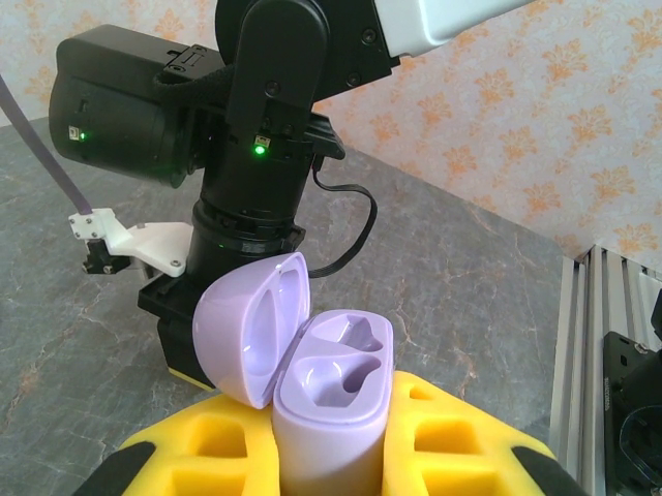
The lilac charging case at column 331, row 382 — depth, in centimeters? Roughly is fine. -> 8 centimeters
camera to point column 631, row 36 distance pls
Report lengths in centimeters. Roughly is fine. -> 51 centimeters
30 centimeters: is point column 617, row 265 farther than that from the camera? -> yes
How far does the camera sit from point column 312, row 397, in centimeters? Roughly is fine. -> 7 centimeters
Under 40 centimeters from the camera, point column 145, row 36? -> yes
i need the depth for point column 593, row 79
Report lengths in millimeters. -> 543 millimeters
